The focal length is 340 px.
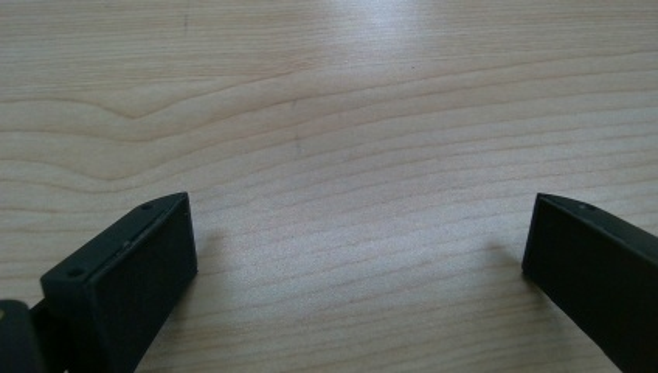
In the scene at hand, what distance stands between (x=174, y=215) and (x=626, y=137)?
145 mm

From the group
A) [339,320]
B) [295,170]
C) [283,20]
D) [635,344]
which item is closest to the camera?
[635,344]

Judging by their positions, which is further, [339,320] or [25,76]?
[25,76]

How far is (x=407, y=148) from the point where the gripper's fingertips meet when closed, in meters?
0.025

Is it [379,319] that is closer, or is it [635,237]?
[635,237]

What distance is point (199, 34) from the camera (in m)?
0.138

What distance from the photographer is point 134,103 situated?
0.122m

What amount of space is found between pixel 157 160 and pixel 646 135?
0.168 m

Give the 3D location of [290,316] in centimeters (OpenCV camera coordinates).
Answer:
(-1.0, 3.5, 9.0)

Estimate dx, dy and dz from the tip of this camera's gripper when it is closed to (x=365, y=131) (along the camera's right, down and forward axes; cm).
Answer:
(0.2, -2.6, 0.4)

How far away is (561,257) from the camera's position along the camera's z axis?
7.5 centimetres

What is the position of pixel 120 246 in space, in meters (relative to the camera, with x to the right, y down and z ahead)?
(-0.038, 0.011, 0.062)

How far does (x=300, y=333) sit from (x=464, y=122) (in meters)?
0.088

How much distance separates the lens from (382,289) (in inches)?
3.68

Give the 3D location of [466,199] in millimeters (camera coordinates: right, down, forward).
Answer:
(44, 4, 105)

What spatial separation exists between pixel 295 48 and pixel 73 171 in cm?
9.0

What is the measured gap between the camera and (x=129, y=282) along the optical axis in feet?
0.202

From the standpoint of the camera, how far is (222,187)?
0.352 feet

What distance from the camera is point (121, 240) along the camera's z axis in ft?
0.208

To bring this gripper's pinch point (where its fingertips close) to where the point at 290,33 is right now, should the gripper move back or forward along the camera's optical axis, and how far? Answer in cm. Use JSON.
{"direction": "forward", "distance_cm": 2.6}

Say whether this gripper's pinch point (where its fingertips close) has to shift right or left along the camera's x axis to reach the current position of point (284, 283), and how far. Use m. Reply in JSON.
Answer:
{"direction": "left", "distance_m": 0.023}

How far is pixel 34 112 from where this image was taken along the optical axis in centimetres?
12.1

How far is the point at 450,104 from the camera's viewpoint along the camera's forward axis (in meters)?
0.122

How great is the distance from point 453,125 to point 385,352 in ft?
0.254

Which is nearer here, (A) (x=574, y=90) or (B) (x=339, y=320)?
(B) (x=339, y=320)

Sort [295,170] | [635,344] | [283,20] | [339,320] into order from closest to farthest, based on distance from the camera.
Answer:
[635,344] → [339,320] → [295,170] → [283,20]

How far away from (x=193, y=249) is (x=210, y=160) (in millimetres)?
35
